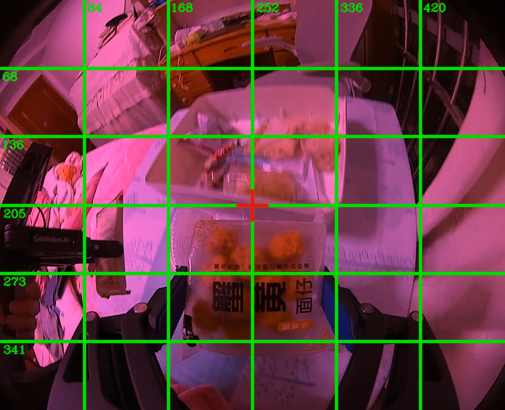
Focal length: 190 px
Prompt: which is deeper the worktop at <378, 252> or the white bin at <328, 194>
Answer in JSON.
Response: {"result": "white bin"}

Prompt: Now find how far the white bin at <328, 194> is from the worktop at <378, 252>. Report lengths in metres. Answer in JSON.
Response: {"result_m": 0.11}

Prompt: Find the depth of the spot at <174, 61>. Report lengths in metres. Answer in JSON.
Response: {"result_m": 0.90}

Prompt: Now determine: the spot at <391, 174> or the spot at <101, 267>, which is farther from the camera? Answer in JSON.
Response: {"result": "spot at <391, 174>"}

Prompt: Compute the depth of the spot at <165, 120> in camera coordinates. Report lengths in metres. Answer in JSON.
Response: {"result_m": 1.34}

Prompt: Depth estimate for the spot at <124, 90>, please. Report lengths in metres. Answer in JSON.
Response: {"result_m": 1.04}

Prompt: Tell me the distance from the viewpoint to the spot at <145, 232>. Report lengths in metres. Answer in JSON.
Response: {"result_m": 0.36}

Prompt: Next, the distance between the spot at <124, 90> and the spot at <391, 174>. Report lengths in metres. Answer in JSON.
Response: {"result_m": 1.76}

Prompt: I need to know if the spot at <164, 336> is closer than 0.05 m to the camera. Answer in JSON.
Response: {"result": false}

